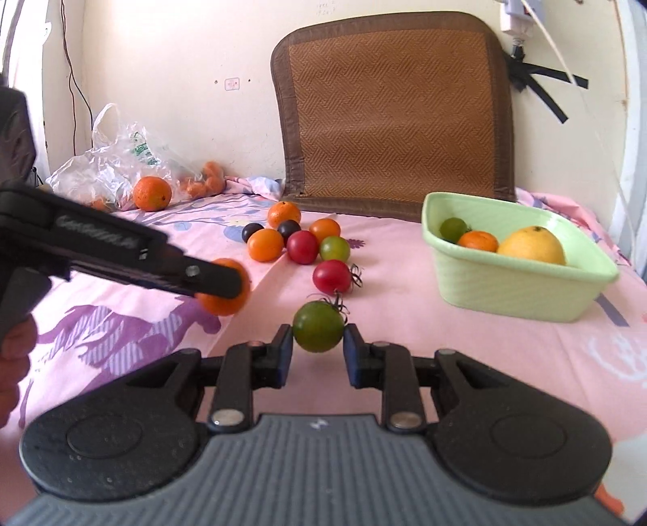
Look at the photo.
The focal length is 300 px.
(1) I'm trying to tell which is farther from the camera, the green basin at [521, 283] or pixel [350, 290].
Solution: pixel [350, 290]
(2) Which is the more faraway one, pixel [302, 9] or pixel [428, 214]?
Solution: pixel [302, 9]
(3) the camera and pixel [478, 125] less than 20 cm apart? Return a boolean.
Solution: false
